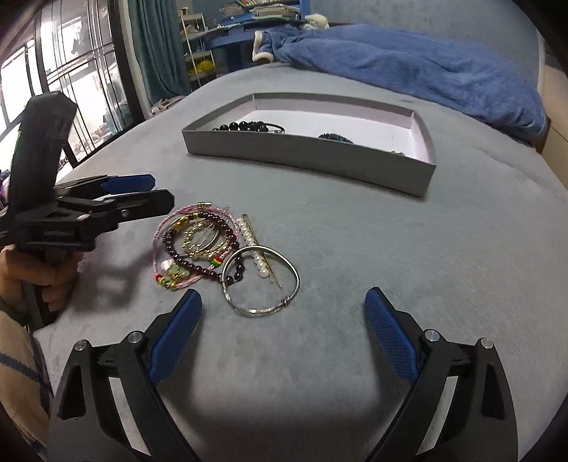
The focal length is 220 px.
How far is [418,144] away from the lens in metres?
0.23

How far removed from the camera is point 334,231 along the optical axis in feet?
0.51

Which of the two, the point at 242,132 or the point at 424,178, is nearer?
the point at 424,178

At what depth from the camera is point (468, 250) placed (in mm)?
131

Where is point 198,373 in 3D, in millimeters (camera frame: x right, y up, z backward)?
(-44, -75, -93)

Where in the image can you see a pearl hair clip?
(260, 261)

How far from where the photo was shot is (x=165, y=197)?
140 mm

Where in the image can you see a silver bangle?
(263, 281)

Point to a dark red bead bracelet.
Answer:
(202, 267)

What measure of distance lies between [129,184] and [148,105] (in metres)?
2.01

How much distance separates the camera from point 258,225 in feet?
0.54

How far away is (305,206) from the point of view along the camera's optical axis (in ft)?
0.58

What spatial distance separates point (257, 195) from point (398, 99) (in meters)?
0.54

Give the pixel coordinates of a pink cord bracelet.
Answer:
(156, 241)

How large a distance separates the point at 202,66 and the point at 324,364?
2447mm

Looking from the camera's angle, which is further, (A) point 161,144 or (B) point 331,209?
(A) point 161,144

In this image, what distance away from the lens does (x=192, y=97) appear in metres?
0.53

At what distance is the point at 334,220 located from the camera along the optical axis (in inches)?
6.46

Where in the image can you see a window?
(53,86)

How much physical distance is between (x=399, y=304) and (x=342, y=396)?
0.06 meters

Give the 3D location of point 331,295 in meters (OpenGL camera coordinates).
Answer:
(0.029, -0.037, -0.123)

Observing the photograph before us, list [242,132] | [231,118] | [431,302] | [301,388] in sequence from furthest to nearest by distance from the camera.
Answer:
[231,118] → [242,132] → [431,302] → [301,388]
